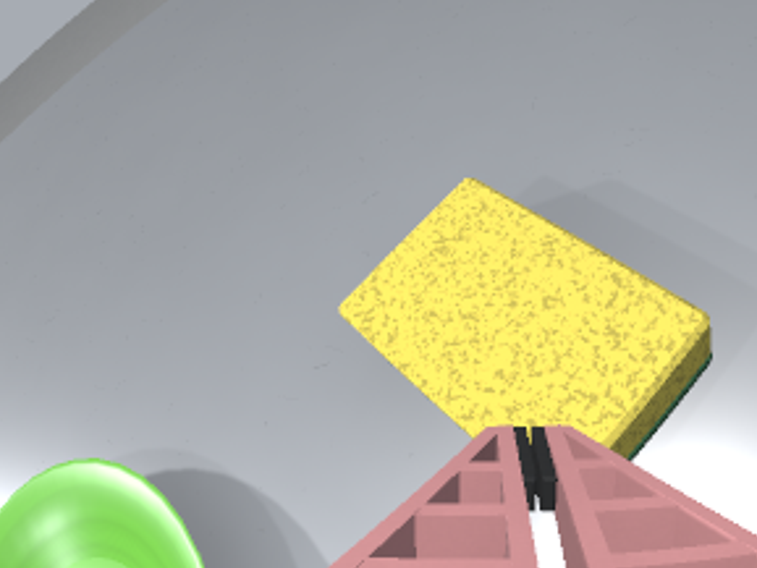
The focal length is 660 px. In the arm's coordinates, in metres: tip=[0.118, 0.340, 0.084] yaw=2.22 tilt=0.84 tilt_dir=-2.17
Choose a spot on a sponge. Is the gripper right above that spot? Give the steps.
Sponge: at (530, 325)
Where the gripper would land if it went straight down: (607, 532)
Error right in the image: about -0.013 m
Error up in the image: about 0.059 m
Image right, in the arm's axes = (cos(yaw), sin(yaw)) = (cos(2.22), sin(2.22)) = (-0.605, 0.797)
Image up, in the arm's axes = (-sin(yaw), cos(yaw)) = (-0.797, -0.605)
Move = error right * image right + error up * image up = -0.013 * (-0.605, 0.797) + 0.059 * (-0.797, -0.605) = (-0.039, -0.046) m
Target = tip + move = (0.118, 0.340) + (-0.039, -0.046) = (0.079, 0.294) m
Distance to move = sqrt((-0.039)^2 + (-0.046)^2) = 0.060 m
Lined up (within 0.02 m)? 0.060 >= 0.02, so no
